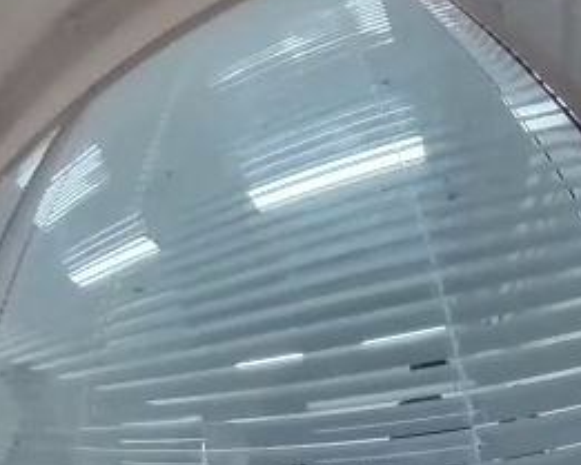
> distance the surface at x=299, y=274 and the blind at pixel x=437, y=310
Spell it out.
Eleven centimetres
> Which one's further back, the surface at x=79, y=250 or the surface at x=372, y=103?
The surface at x=79, y=250
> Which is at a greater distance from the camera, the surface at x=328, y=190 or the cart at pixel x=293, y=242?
Not found
